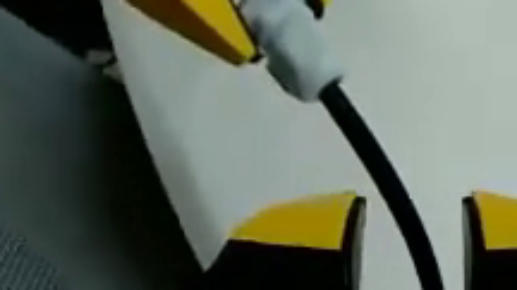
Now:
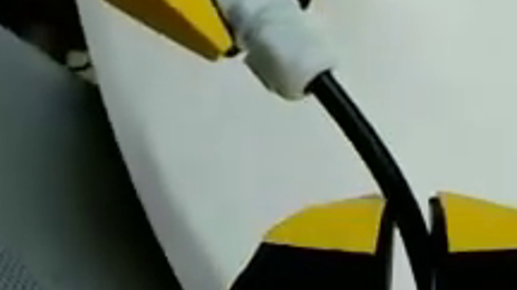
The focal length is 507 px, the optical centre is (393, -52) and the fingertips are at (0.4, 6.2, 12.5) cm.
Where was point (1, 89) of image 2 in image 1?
[26, 87]
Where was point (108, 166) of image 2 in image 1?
[133, 158]
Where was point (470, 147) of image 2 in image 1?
[486, 142]
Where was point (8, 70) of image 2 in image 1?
[33, 68]
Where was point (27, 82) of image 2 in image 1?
[51, 79]
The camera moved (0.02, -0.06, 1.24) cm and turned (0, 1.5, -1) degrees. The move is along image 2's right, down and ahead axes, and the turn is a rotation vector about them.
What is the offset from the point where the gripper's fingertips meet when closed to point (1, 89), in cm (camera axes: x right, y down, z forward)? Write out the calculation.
In image 1: (26, 87)
Lens distortion: too large to triangulate
Depth by eye ≈ 22.0 cm
Right of the camera ≈ -22.7 cm
Down from the camera ≈ 8.2 cm
From the fingertips = (right, down, depth) - fingertips = (-22.7, 8.2, 22.0) - (0.4, 6.2, 12.5) = (-23.1, 2.0, 9.5) cm
If I closed now, would that point be between the fingertips? no
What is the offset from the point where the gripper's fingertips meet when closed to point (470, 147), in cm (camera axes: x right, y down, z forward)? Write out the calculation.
In image 1: (486, 142)
Lens distortion: too large to triangulate
Depth by eye ≈ 28.5 cm
Right of the camera ≈ 4.6 cm
Down from the camera ≈ 11.9 cm
From the fingertips = (right, down, depth) - fingertips = (4.6, 11.9, 28.5) - (0.4, 6.2, 12.5) = (4.2, 5.7, 16.0) cm
If I closed now, would that point be between the fingertips? no
